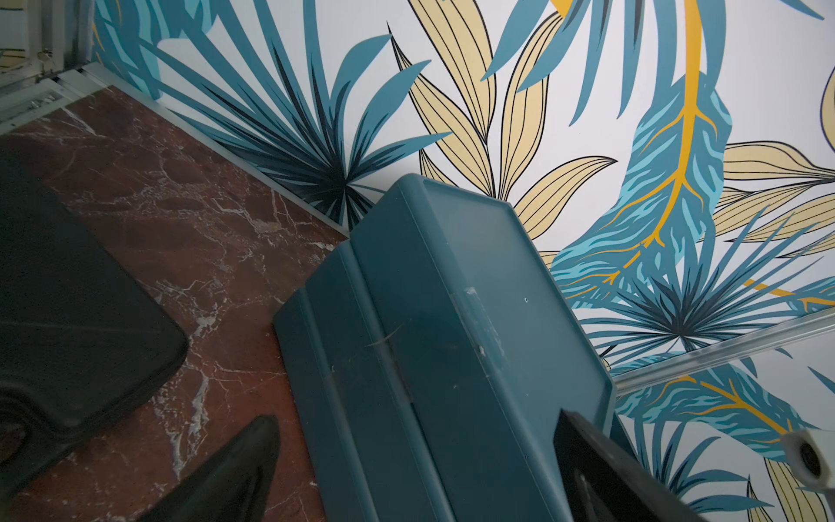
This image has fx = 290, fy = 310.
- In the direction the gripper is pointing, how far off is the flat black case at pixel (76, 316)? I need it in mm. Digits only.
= 76
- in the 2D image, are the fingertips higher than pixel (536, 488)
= yes
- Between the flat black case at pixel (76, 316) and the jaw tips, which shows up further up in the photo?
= the flat black case at pixel (76, 316)
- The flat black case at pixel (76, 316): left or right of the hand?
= left
